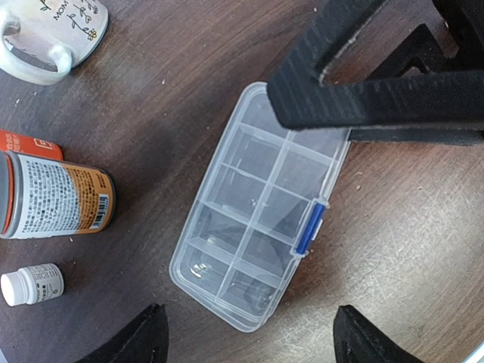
Input: Sharing only one half of the picture, left or right, which half would mostly show the mug at <57, 32>?
Output: Left.
Input: When the gripper slides sideways to push the mug at <57, 32>, which side of the gripper trails, right or left, from the camera's view?
Output: Right.
